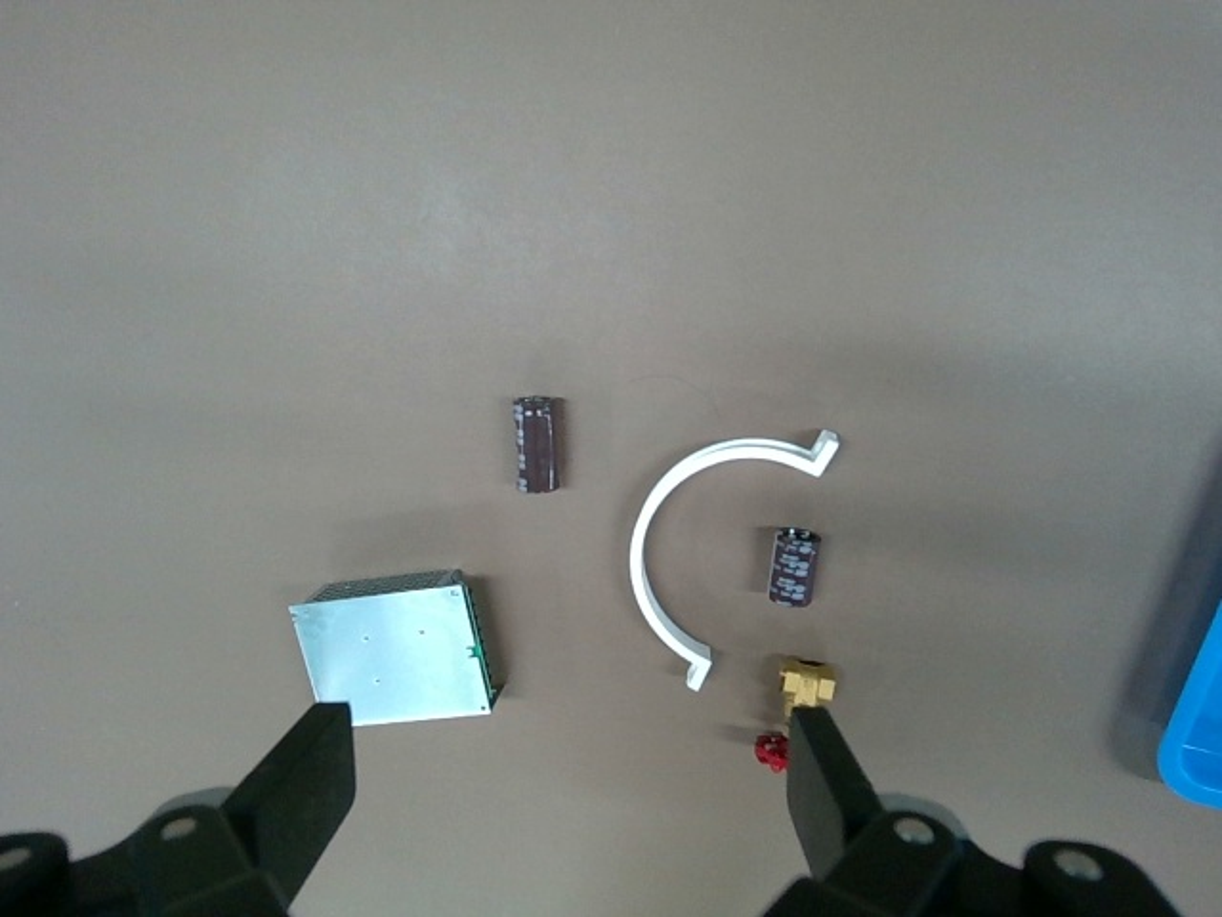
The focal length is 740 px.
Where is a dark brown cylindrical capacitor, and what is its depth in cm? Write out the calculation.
Pixel: (795, 549)
Opposite edges: (788, 606), (798, 530)
Size in pixels = √((798 - 788)² + (606 - 530)²) = 77 px
Real size ≈ 5.0 cm
Distance from the camera = focal length · real size / size in pixels = 740 · 5.0 / 77 = 48.1 cm
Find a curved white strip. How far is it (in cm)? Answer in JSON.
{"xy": [812, 459], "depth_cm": 47.6}
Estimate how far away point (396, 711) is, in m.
0.529
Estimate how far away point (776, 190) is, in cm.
46.0
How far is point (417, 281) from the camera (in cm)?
49.8
